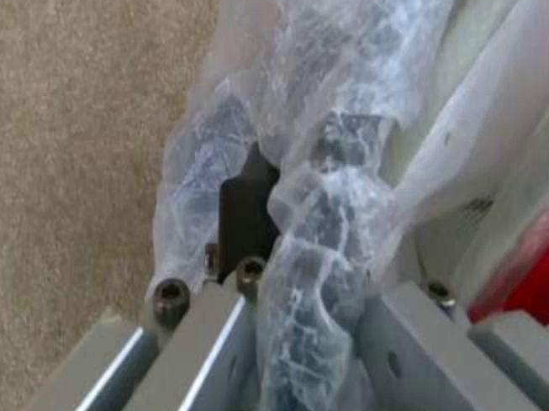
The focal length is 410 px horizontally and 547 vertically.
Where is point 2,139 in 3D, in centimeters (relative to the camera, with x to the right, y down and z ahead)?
(-24.6, -4.4, 34.4)

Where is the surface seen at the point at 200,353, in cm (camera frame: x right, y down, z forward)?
(-1.5, 2.2, 8.0)

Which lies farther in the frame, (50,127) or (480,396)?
(50,127)

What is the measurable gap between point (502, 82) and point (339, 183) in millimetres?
63

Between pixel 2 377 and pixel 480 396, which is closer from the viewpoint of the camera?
pixel 480 396

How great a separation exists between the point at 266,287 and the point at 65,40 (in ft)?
1.176

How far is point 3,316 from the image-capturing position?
32.5cm

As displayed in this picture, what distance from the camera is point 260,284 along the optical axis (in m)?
0.101

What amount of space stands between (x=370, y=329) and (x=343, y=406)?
0.047 ft

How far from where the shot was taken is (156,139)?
37.0 cm

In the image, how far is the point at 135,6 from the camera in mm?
383

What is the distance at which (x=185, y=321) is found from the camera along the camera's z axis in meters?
0.087

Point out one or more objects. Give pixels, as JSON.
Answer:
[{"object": "crinkly white bag", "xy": [337, 76]}]

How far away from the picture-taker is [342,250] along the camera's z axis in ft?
0.318

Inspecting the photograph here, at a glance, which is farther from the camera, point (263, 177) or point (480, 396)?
point (263, 177)

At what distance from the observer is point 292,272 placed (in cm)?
9.5

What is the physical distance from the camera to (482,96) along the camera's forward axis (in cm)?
12.5
